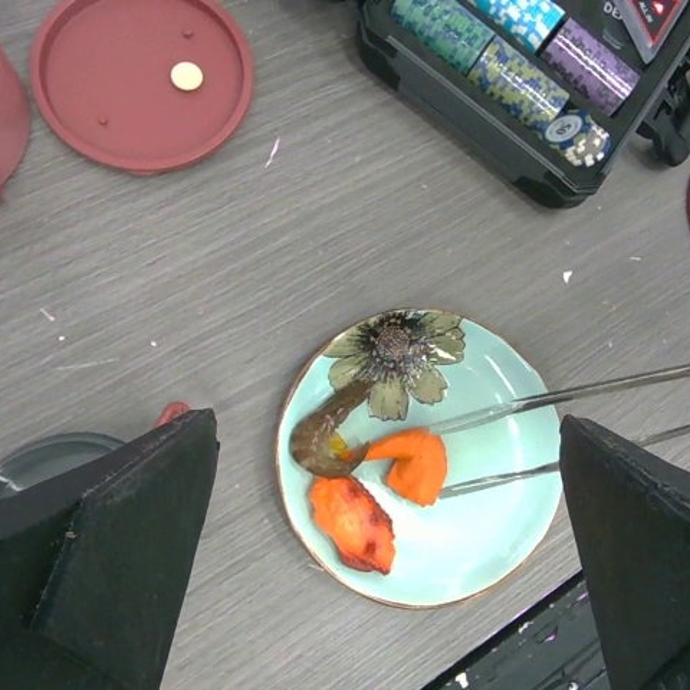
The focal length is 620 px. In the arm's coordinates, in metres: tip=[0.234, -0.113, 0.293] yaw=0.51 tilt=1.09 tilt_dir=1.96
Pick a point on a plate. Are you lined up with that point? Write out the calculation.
Plate: pixel (466, 539)
Spot straight below the gripper: (300, 457)
Error right in the picture: about 0.116 m
Error up in the picture: about -0.053 m
Picture right, in the arm's axes = (cos(yaw), sin(yaw)) = (cos(0.51), sin(0.51)) = (0.873, 0.488)
Picture up, in the arm's axes = (-sin(yaw), cos(yaw)) = (-0.488, 0.873)
Move = error right * picture right + error up * picture up = 0.116 * (0.873, 0.488) + (-0.053) * (-0.488, 0.873) = (0.127, 0.010) m
Target = tip + move = (0.234, -0.113) + (0.127, 0.010) = (0.361, -0.103) m
Length of the move = sqrt(0.127^2 + 0.010^2) = 0.127 m
Lined up (within 0.02 m)? 0.127 >= 0.02, so no
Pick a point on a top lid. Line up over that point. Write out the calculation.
Top lid: pixel (140, 65)
Spot straight below the gripper: (300, 457)
Error right in the picture: about -0.120 m
Error up in the picture: about 0.267 m
Picture right, in the arm's axes = (cos(yaw), sin(yaw)) = (cos(0.51), sin(0.51)) = (0.873, 0.488)
Picture up, in the arm's axes = (-sin(yaw), cos(yaw)) = (-0.488, 0.873)
Move = error right * picture right + error up * picture up = -0.120 * (0.873, 0.488) + 0.267 * (-0.488, 0.873) = (-0.235, 0.175) m
Target = tip + move = (0.234, -0.113) + (-0.235, 0.175) = (-0.001, 0.062) m
Length of the move = sqrt((-0.235)^2 + 0.175^2) = 0.293 m
Lined up already (within 0.02 m)? 0.293 >= 0.02, so no
